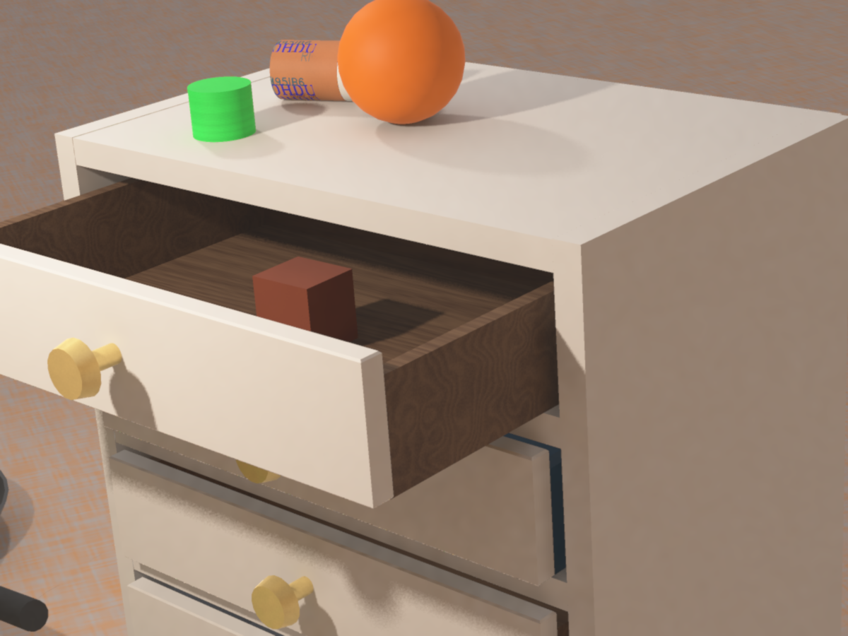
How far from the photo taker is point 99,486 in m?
1.55

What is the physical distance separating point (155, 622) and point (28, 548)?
0.44m

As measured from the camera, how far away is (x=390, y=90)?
91.4 cm

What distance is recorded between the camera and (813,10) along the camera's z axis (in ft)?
10.15

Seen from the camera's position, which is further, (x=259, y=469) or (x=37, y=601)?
(x=37, y=601)

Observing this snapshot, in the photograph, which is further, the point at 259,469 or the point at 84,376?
the point at 259,469

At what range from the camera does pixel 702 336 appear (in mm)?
837

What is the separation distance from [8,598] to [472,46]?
75.89 inches

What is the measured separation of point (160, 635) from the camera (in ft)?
3.42

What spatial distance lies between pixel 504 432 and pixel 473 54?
87.81 inches

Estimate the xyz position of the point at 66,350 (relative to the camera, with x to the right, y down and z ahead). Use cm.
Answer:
(-15.5, 1.4, 78.0)

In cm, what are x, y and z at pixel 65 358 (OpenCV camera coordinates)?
(-15.5, 1.8, 78.1)

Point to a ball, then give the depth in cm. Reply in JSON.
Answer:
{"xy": [401, 59], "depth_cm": 90.8}

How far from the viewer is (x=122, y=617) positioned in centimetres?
133.8

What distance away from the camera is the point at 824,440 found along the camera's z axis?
950 mm

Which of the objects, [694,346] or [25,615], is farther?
[25,615]

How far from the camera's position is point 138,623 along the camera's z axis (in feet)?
3.46

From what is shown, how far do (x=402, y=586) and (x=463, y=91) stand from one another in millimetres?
287
